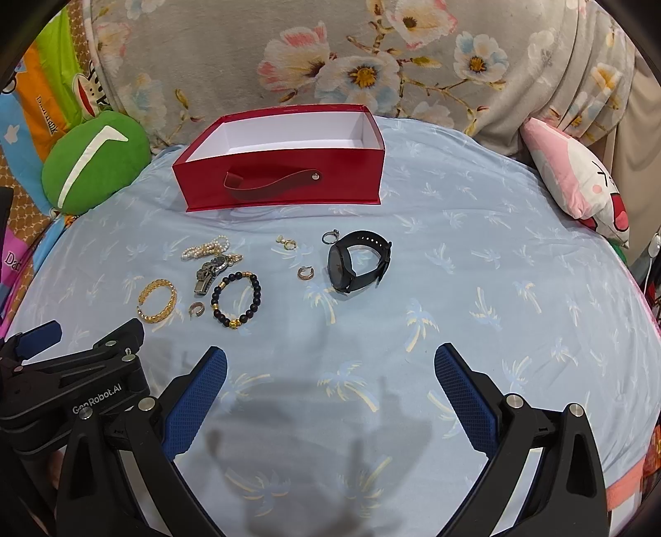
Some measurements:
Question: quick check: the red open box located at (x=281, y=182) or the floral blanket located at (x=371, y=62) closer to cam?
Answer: The red open box, I think.

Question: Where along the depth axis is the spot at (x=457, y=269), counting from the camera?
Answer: I'd say 29.4 cm.

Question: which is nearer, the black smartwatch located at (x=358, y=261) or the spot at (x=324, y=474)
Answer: The spot at (x=324, y=474) sits closer.

